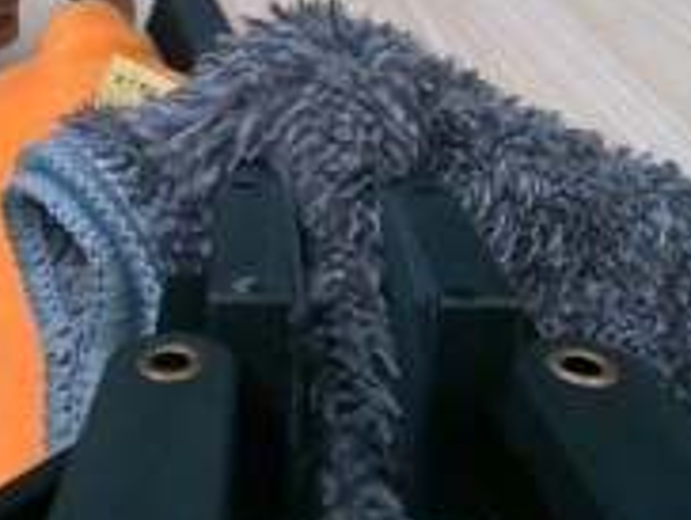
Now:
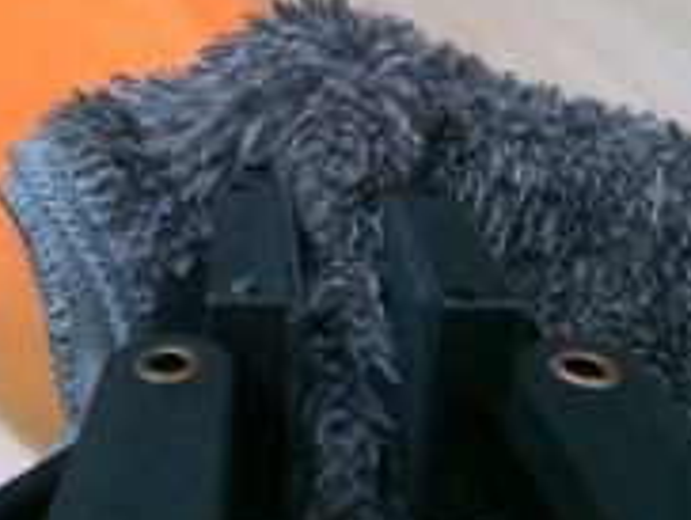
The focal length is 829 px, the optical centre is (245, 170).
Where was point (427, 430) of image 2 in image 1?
on the gripper
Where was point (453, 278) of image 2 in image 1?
on the gripper
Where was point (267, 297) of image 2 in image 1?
on the gripper
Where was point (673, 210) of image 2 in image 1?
moved
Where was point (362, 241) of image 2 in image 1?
moved
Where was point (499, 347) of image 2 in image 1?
on the gripper
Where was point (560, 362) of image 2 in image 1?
on the gripper
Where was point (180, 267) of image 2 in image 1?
moved
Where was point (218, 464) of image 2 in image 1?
on the gripper
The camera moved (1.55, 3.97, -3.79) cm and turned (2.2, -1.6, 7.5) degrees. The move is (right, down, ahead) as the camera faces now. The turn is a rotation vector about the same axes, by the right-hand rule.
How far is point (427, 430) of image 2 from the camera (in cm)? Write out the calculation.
Same point in image 1: it moves with the camera, so can't triangulate
Depth ≈ 7.3 cm
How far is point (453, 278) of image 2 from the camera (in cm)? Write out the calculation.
Same point in image 1: it moves with the camera, so can't triangulate
Depth ≈ 7.4 cm
